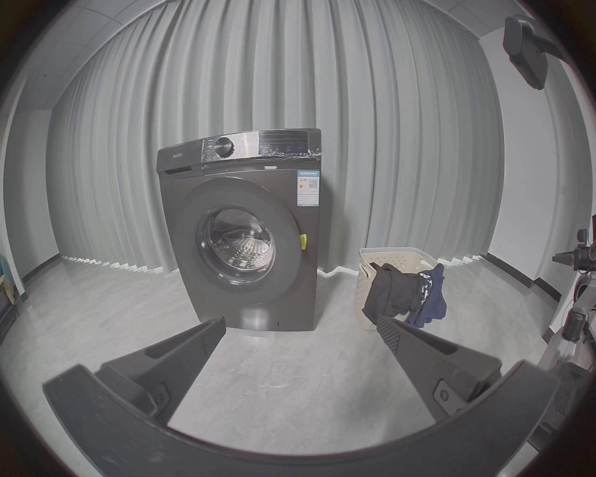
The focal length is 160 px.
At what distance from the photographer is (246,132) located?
427 millimetres

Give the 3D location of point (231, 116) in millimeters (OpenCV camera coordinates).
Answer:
(-411, -756, 812)

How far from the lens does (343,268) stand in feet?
4.116

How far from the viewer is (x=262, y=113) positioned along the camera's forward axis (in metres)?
0.826

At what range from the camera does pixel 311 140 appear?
1.405ft

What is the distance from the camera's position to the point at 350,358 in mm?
573

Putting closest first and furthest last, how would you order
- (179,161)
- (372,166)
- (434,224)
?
(179,161) → (372,166) → (434,224)

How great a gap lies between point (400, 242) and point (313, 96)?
3.972 feet

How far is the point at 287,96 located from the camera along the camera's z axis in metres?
0.809

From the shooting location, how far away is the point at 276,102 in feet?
2.616

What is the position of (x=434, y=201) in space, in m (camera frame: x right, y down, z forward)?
(1.048, -0.283, 0.998)

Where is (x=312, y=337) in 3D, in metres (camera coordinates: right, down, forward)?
(0.071, 0.468, 0.691)

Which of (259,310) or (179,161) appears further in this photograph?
(259,310)

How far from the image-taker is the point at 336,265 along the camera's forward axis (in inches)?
48.28

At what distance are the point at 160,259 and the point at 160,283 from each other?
0.214 meters

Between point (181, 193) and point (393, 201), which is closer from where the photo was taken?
point (181, 193)

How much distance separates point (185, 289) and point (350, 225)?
127.5 centimetres

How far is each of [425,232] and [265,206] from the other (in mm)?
1288

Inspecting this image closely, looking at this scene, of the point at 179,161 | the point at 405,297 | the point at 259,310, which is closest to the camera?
the point at 179,161

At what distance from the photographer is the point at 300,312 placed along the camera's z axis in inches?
25.84

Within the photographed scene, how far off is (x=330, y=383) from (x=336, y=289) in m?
0.615

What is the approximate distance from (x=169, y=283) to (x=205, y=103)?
131.8cm

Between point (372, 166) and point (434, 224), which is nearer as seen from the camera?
point (372, 166)
